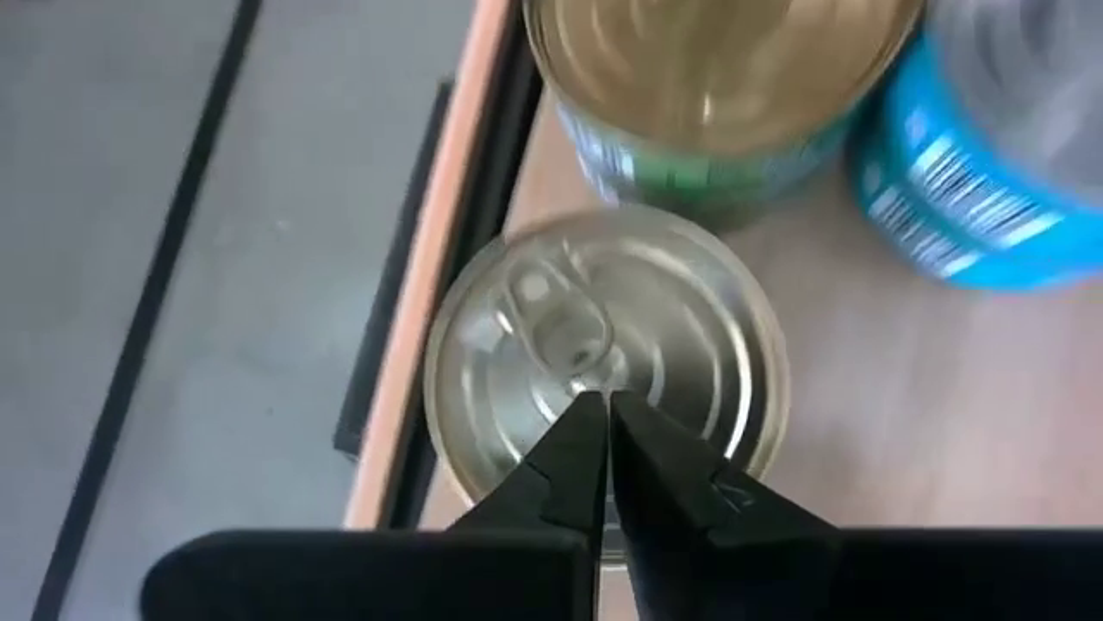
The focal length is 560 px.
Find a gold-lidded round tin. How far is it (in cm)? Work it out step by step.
Pixel: (610, 302)
Edges: (427, 365), (779, 332)
Apparent size = √((779 − 427)² + (365 − 332)²) = 354 px
Real size ≈ 7.7 cm
Distance from the camera = focal length × real size / apparent size = 560 × 7.7 / 354 = 12.2 cm
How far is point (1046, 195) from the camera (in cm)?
10.5
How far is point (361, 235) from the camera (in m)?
1.169
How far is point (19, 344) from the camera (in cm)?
130.1
